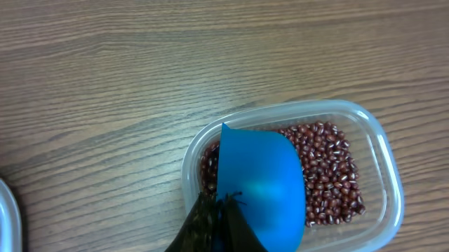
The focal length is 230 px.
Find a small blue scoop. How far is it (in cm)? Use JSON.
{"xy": [259, 164], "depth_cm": 12.2}
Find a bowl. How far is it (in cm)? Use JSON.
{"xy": [360, 235], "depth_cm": 17.1}
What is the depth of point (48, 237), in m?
0.21
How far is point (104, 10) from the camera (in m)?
0.25
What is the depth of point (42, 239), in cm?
20.7
